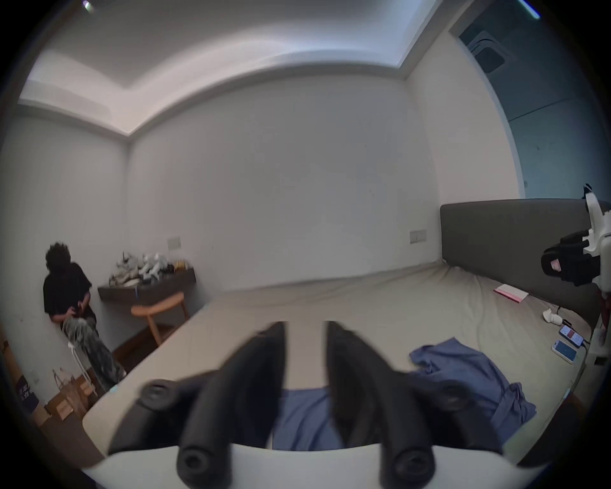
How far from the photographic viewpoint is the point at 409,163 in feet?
4.228

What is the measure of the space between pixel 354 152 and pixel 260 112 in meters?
0.888

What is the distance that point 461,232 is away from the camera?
3.446 feet

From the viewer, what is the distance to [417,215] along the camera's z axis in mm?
1344

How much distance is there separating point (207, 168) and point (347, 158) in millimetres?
1192

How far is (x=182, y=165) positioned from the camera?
133.8 centimetres

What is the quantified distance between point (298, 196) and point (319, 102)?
889mm

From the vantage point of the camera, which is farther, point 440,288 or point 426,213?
point 426,213

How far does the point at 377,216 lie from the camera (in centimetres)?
136.3

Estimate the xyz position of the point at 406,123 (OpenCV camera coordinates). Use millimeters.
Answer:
(920, -1115, 1233)

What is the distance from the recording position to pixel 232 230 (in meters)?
1.407

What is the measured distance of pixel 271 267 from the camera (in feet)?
4.714

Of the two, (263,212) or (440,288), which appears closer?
(440,288)

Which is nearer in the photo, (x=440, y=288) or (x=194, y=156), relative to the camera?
(x=440, y=288)

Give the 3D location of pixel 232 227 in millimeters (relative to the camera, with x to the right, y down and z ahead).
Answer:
(-605, -147, 1403)

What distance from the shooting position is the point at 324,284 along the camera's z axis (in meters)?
1.326

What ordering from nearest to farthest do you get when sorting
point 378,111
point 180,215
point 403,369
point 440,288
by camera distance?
1. point 403,369
2. point 440,288
3. point 378,111
4. point 180,215

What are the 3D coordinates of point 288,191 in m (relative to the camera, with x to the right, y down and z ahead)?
(-0.134, -0.420, 1.356)

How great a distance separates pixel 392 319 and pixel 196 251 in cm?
158.5

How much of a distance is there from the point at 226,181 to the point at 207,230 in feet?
1.480

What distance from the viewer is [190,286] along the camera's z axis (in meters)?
1.488

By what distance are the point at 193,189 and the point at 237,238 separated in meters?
0.627

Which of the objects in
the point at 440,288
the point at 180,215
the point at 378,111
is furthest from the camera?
the point at 180,215
